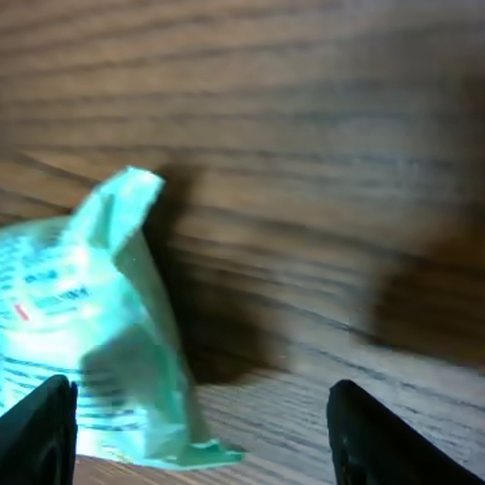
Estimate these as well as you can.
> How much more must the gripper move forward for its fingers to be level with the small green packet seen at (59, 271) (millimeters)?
Roughly 26mm ahead of the tips.
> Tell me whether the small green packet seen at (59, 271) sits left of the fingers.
Yep
